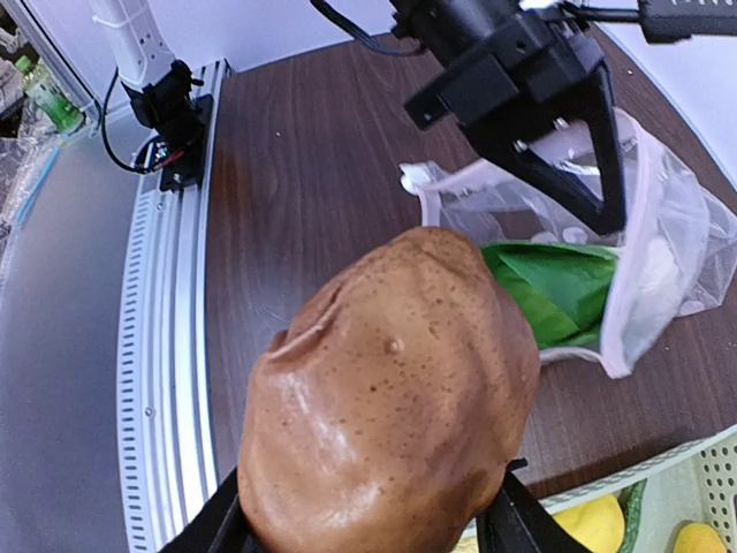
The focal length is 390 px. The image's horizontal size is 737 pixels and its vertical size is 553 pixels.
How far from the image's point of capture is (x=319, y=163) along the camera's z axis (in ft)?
1.532

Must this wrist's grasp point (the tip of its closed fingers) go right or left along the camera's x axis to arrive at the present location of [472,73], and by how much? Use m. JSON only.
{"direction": "right", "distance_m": 0.031}

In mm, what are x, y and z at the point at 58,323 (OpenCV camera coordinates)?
(-450, 70, 426)

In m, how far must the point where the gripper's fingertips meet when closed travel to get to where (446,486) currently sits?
0.036

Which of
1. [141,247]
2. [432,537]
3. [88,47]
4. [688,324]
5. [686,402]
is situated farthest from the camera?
[88,47]

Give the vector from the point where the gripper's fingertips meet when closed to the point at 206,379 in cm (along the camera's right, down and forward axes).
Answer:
(-17.4, 5.4, 27.5)

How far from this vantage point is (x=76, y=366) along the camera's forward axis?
1.289ft

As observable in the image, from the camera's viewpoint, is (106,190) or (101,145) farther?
(101,145)

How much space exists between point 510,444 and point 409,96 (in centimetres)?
51.2

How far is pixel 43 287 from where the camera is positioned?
46.1 centimetres

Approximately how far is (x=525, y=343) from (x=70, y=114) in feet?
3.003

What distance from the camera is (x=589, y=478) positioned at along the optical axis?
0.907 ft

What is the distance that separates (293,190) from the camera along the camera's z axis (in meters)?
0.454

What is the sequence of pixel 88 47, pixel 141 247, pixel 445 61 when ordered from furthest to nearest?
pixel 88 47 > pixel 141 247 > pixel 445 61

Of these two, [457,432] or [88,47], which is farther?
[88,47]

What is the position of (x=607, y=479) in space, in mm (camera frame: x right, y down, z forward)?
(189, 167, 248)

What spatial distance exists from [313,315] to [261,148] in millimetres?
478

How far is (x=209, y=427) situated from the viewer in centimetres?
34.4

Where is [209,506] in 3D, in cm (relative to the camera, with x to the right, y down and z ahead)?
(-3.5, 4.9, 6.7)

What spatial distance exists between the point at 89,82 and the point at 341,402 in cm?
83.6

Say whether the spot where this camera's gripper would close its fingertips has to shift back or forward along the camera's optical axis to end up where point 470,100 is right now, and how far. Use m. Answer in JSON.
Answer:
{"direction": "forward", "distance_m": 0.032}

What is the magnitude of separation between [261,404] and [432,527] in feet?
0.127

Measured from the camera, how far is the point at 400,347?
6.7cm

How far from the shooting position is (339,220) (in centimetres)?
42.6

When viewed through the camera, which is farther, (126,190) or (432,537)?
(126,190)

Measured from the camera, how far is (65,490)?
0.323m

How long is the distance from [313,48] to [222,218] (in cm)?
37.6
